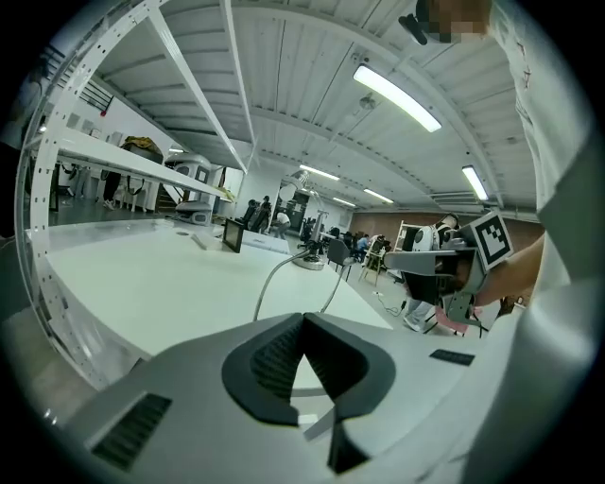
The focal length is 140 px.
What's the camera's distance to point (430,207)? Roughly is fine.
12 feet.
How far is point (261,236) from me, looking through this camera? Roughly is fine.
5 feet.
Camera distance of point (377,215)? Roughly is fine.
15 feet.
Based on this photo, what's the distance between point (377,215) and point (419,255)? Roughly is fine.
17 feet.
Where along the depth axis is point (377,214), counting from the camera? Roughly is fine.
15 feet.
Which is farther out, point (376,146) or point (198,182)?
Point (376,146).
